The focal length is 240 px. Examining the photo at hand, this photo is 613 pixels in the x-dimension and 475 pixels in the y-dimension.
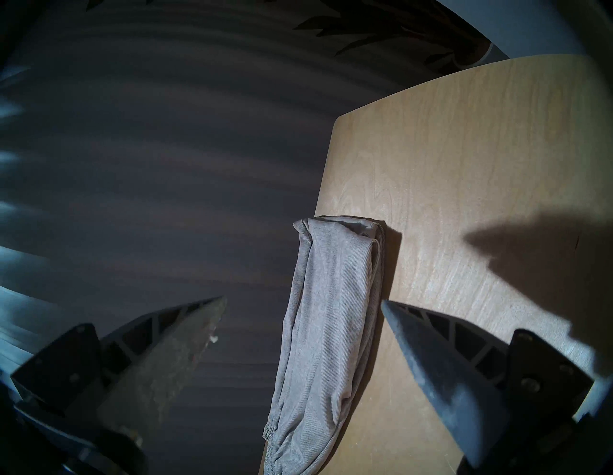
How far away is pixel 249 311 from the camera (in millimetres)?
1077

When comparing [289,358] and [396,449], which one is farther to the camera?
[289,358]

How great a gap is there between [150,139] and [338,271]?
86.6 centimetres

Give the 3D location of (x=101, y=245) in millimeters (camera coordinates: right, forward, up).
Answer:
(-811, 829, -38)

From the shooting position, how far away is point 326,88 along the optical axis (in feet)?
2.818

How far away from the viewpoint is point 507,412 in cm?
4.1

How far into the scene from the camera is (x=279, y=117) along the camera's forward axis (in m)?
0.854

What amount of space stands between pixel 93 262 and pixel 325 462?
3.539ft

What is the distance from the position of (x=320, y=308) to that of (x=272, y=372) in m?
1.088

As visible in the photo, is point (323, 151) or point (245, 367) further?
point (245, 367)

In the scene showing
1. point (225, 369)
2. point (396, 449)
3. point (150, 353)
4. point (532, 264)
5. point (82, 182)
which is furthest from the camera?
point (225, 369)

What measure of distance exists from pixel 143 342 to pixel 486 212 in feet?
0.667

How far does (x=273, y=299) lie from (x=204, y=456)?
4.565ft

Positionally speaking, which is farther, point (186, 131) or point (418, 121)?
point (186, 131)

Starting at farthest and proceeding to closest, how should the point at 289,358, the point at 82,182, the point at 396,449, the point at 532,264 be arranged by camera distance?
the point at 82,182 > the point at 289,358 > the point at 396,449 > the point at 532,264

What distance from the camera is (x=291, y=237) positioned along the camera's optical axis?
40.03 inches

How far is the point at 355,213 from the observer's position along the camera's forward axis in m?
0.322

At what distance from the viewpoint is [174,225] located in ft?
2.888

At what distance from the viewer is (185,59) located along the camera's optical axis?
0.715 m

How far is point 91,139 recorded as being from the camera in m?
0.708

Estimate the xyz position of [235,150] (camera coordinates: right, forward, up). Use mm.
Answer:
(-254, 852, 321)

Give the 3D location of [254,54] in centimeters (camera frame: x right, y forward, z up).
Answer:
(-17.5, 76.6, 65.7)

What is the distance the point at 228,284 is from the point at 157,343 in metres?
1.004
